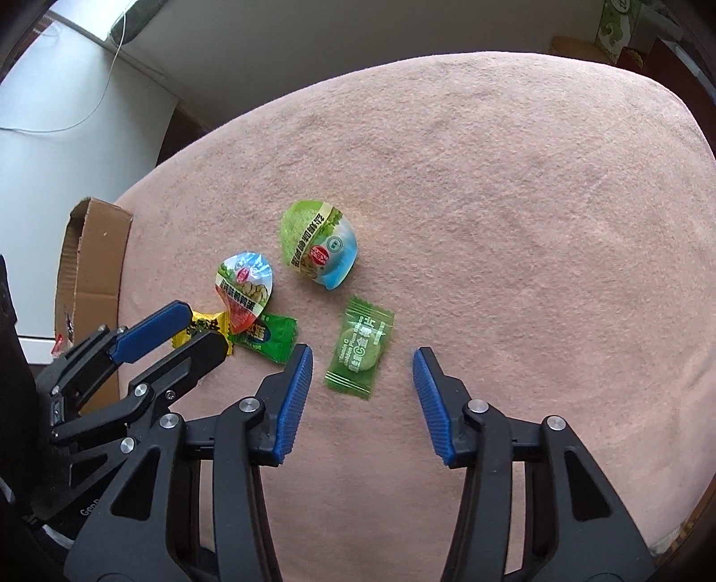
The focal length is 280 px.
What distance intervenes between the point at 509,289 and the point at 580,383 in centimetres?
6.1

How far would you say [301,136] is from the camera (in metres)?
0.160

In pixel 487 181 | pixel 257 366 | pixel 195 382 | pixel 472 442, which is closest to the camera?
pixel 472 442

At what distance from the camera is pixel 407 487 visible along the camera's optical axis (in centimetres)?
11.3

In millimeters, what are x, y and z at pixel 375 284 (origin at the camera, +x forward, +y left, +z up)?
(133, -8, -1)

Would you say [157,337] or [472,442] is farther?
[157,337]

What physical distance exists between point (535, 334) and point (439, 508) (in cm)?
10.2

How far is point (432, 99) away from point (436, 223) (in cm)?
8.2

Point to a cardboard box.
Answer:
(90, 269)

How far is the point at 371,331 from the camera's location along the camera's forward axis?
12.6 centimetres

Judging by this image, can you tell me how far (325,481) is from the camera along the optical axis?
12.7 centimetres

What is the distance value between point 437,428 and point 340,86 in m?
0.204

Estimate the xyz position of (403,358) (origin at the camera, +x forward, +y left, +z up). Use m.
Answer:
(0.125, -0.021, -0.035)

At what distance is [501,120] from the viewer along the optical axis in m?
0.121

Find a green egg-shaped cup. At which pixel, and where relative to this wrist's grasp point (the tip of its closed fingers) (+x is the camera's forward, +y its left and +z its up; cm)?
[320,246], offset (-0.5, 1.9, 5.3)

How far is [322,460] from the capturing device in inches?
5.10

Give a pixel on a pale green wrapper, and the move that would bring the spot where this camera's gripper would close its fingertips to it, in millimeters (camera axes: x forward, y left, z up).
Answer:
[361,354], offset (-3, 0, 4)

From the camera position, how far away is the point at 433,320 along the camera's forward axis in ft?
0.403

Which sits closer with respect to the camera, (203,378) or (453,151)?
(453,151)

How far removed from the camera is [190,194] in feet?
0.628
